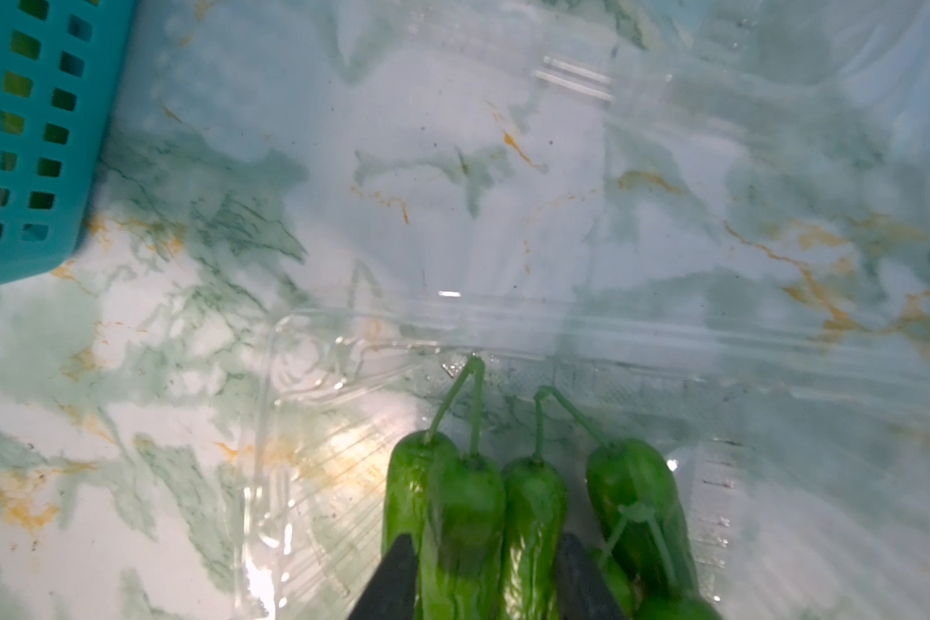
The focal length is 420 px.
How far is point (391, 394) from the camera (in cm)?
14.3
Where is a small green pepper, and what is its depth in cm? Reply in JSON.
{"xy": [464, 518], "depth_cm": 10.5}
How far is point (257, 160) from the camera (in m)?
0.148
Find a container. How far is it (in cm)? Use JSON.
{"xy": [835, 478], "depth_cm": 12.1}
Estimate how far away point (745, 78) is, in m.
0.120
